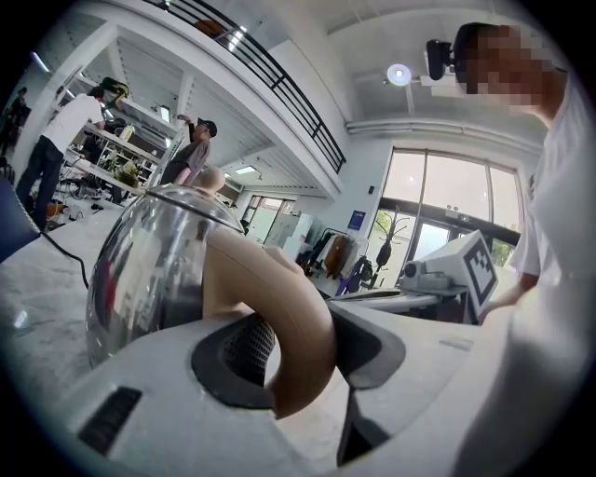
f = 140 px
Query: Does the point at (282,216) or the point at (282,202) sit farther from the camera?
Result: The point at (282,202).
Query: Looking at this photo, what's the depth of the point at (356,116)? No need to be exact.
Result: 3.5 m.
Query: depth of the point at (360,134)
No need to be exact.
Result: 3.8 m.
